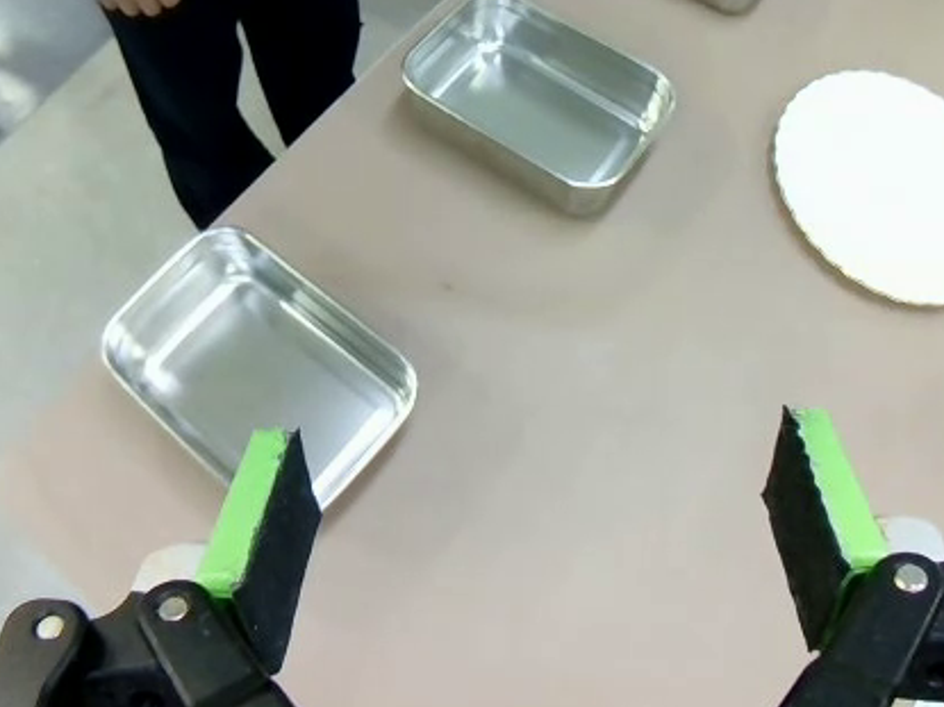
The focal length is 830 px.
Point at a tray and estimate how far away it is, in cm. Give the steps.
Pixel: (228, 346)
Edges: (188, 449), (324, 296)
Size in pixels = √((324 - 188)² + (449 - 296)²) = 205 px
Actual size ≈ 12.8 cm
Distance from the camera = focal length × actual size / size in pixels = 830 × 12.8 / 205 = 51.8 cm
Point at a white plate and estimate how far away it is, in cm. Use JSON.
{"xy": [895, 189], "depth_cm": 61.2}
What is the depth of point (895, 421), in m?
0.53
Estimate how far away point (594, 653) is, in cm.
45.2
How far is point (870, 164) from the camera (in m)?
0.62
